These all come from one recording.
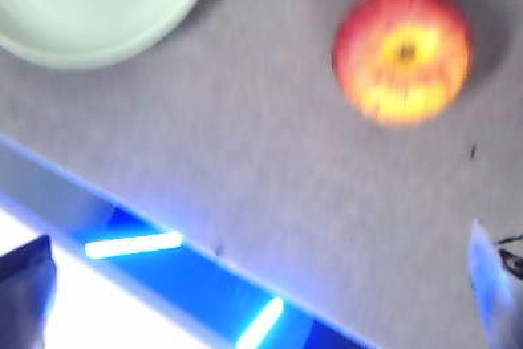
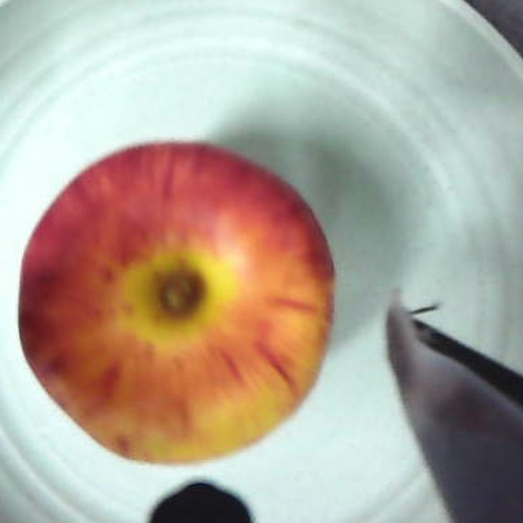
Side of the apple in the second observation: left.
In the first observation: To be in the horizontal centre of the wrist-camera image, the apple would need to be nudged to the left.
